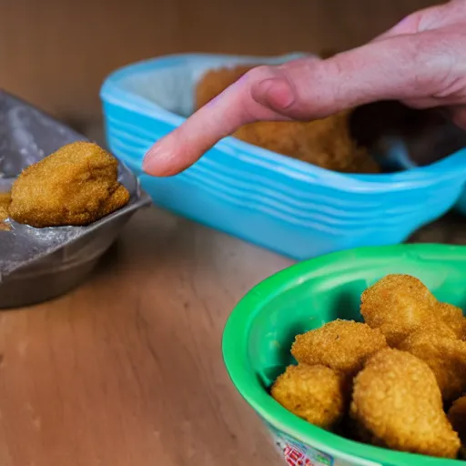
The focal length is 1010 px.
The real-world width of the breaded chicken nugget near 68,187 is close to 2.9 centimetres.
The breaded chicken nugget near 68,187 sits 38.1 centimetres from the camera.
